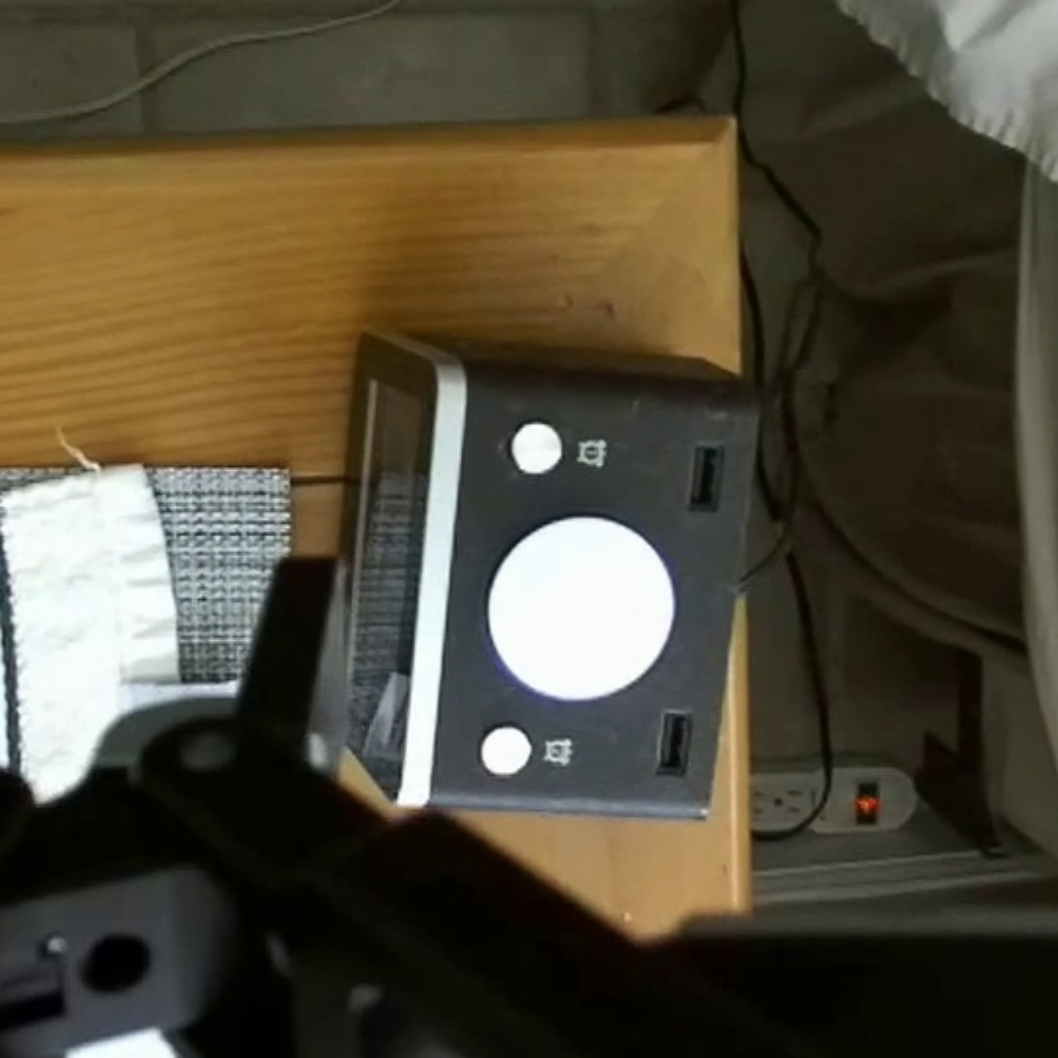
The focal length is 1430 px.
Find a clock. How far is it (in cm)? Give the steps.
Position in the image: (642, 495)
Edge pixels: (523, 811), (561, 355)
Apparent size = sqrt((561 - 523)^2 + (811 - 355)^2) = 458 px
Actual size ≈ 9.9 cm
Distance from the camera = focal length * actual size / apparent size = 1430 * 9.9 / 458 = 30.9 cm
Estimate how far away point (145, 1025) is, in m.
0.116
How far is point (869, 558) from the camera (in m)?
0.921
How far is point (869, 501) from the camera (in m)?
0.913
